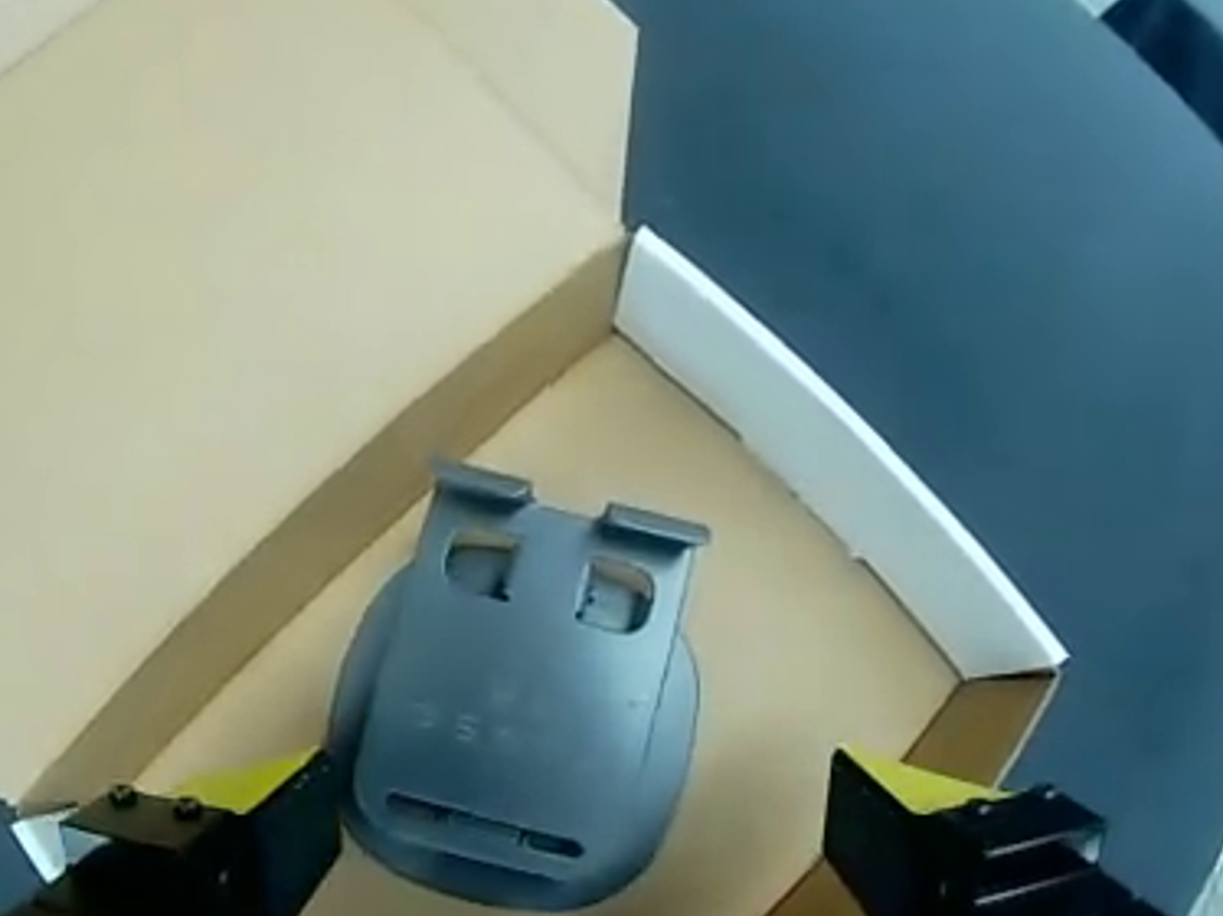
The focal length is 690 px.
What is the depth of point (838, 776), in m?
0.10
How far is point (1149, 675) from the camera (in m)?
0.17
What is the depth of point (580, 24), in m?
0.14
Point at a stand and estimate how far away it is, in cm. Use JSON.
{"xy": [511, 718], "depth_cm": 14.6}
